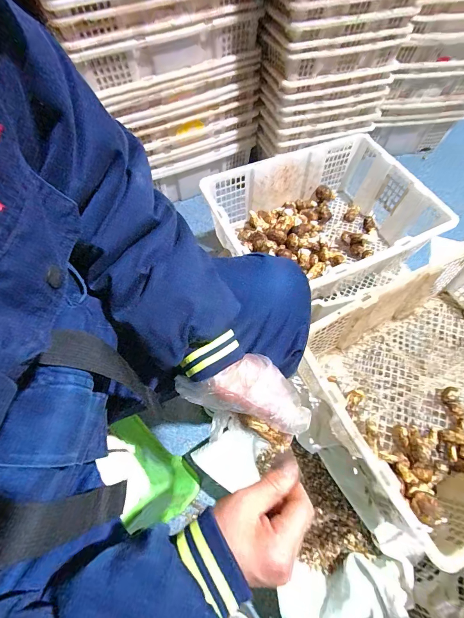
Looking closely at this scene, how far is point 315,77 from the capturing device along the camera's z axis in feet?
2.513

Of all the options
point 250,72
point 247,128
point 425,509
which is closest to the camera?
point 425,509

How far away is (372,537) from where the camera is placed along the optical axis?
1.870 feet

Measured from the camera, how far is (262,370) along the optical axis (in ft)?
1.071

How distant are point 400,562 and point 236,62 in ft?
3.865

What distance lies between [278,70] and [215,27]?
19.1cm

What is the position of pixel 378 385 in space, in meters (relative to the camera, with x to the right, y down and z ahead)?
(0.294, 0.148, 0.618)

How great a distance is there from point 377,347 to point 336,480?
0.275m

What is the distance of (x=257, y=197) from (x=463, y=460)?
697 mm

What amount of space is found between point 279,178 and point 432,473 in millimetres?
698

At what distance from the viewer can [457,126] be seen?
1156 millimetres

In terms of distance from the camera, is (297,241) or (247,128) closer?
(297,241)

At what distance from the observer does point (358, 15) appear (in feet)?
2.222

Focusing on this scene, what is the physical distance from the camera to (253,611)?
0.602 m

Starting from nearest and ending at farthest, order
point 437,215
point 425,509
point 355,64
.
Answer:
point 425,509 → point 437,215 → point 355,64

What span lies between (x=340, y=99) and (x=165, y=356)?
3.046ft

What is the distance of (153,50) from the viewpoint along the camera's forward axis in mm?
701

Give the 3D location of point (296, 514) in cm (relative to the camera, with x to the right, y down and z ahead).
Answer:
(5.3, 16.4, 26.0)

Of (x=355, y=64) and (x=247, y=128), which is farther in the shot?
(x=247, y=128)

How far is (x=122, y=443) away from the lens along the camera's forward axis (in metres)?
0.473

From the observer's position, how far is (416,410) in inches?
23.40

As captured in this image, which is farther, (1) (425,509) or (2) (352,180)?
(2) (352,180)

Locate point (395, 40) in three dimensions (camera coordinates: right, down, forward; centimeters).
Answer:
(42.9, -70.2, 74.6)
